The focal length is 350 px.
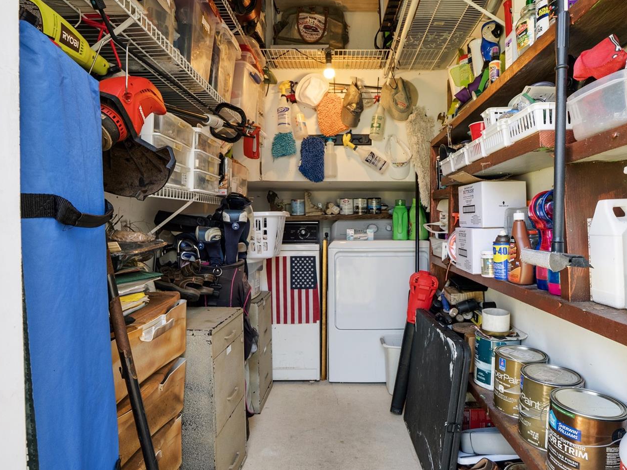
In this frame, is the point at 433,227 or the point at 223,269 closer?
the point at 223,269

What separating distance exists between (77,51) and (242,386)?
1.70 meters

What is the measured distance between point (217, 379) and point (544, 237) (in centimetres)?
152

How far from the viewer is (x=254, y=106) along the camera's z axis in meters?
2.79

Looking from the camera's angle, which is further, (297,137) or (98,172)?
(297,137)

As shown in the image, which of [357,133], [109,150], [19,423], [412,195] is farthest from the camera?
[412,195]

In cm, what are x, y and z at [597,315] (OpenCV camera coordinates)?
(72, 20, 84)

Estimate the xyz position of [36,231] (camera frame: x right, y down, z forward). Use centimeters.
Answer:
(-57, -1, 78)

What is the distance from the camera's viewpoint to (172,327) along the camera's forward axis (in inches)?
57.1

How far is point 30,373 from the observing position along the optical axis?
744 millimetres

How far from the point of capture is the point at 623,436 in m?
0.87

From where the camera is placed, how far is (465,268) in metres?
1.79

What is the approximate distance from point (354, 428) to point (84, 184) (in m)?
2.15

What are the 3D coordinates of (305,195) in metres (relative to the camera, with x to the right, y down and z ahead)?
(-0.07, -0.40, 3.60)

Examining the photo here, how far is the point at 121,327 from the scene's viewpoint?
1079 mm

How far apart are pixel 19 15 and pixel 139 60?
0.81 m

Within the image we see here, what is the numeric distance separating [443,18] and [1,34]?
2.25m

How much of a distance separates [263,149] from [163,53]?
1.65 metres

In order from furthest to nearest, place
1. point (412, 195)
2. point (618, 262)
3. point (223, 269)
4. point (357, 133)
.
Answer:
point (412, 195), point (357, 133), point (223, 269), point (618, 262)

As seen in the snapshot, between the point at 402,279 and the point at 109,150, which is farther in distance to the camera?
the point at 402,279

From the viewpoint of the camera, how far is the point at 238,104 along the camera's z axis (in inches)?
98.2

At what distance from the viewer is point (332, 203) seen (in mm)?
3527

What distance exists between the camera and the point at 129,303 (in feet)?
4.28
